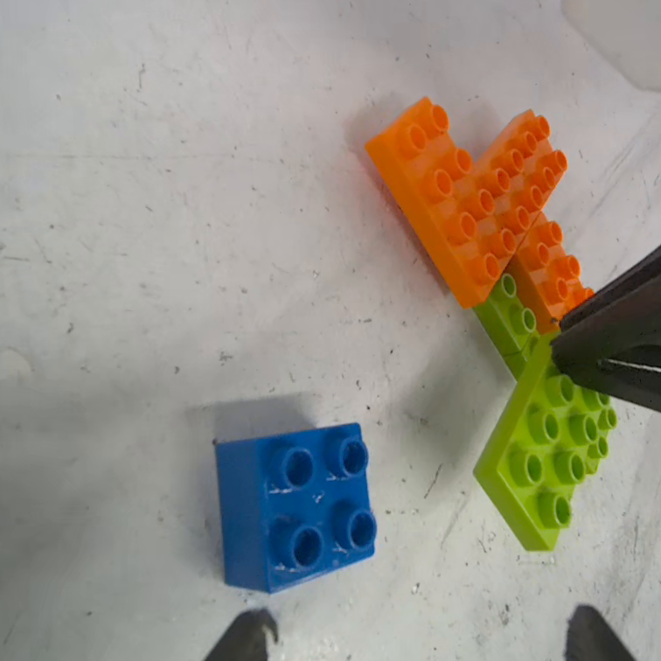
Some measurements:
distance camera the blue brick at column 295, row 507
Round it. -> about 13 cm
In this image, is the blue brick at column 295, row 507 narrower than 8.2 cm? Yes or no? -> yes
